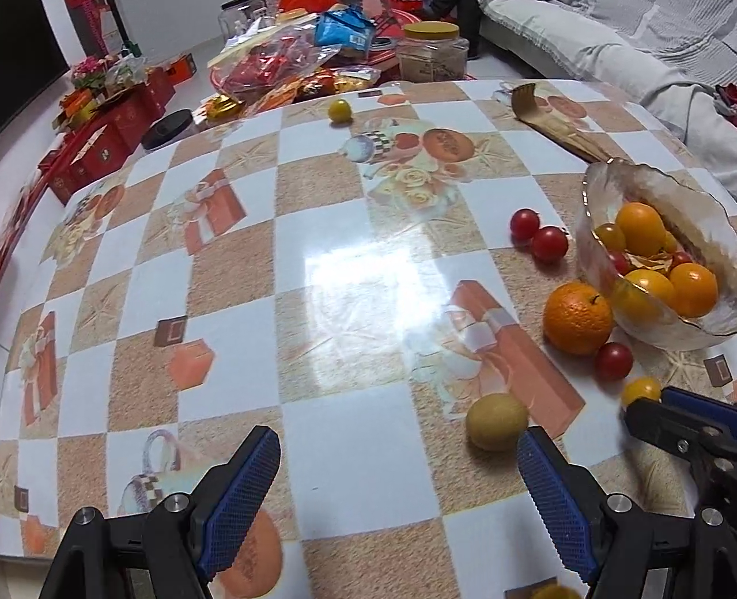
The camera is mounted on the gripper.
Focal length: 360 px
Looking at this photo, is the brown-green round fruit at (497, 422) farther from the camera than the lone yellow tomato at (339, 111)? no
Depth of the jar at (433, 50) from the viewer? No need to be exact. approximately 55cm
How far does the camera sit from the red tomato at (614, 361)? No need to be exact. approximately 14cm
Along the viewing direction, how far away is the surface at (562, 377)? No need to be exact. approximately 15cm
